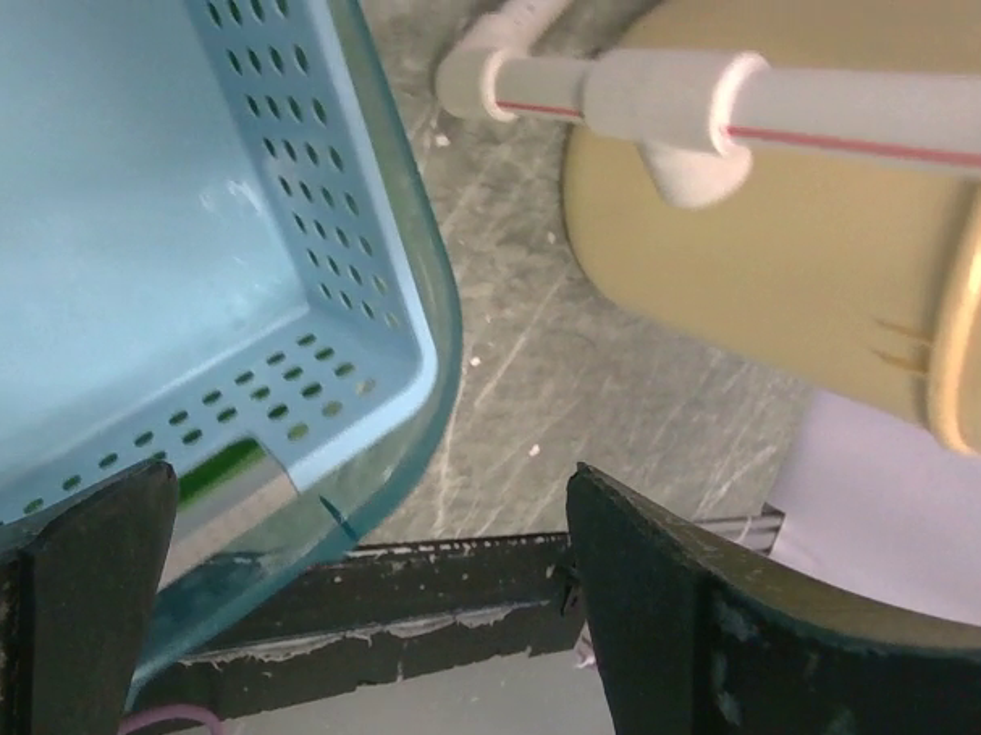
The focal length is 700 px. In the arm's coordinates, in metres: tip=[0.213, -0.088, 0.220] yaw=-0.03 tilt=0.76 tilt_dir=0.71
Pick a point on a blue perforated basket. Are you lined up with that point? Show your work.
Blue perforated basket: at (62, 262)
Going straight down, the gripper lands at: (151, 305)
Error right in the picture ≈ -0.029 m
Error up in the picture ≈ 0.019 m
Picture right, in the arm's axes = (cos(yaw), sin(yaw)) = (cos(-0.03), sin(-0.03)) = (1.000, -0.030)
Picture up, in the arm's axes = (-sin(yaw), cos(yaw)) = (0.030, 1.000)
Move = error right × picture right + error up × picture up = -0.029 × (1.000, -0.030) + 0.019 × (0.030, 1.000) = (-0.028, 0.020) m
New position = tip + move = (0.213, -0.088) + (-0.028, 0.020) = (0.185, -0.068) m
Distance to move = √((-0.028)² + 0.020²) = 0.034 m
Lined up (within 0.02 m)? 0.034 ≥ 0.02, so no
